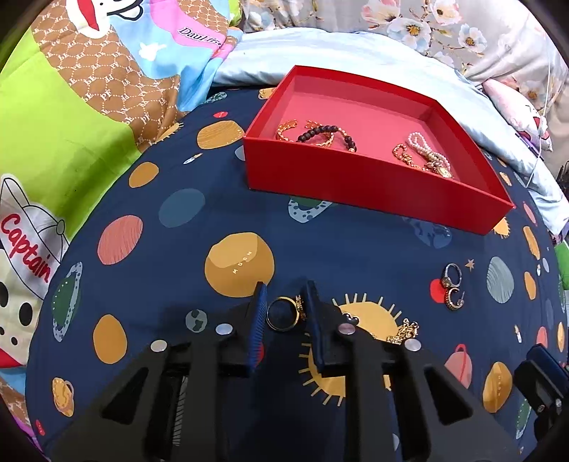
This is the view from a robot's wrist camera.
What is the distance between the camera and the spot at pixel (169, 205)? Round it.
It's 6in away.

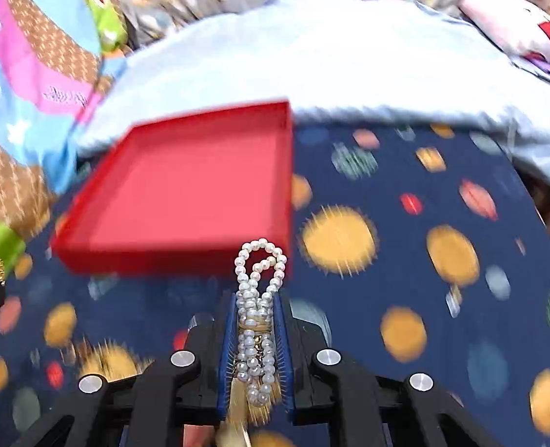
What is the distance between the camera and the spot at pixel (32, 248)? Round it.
It's 13in away.

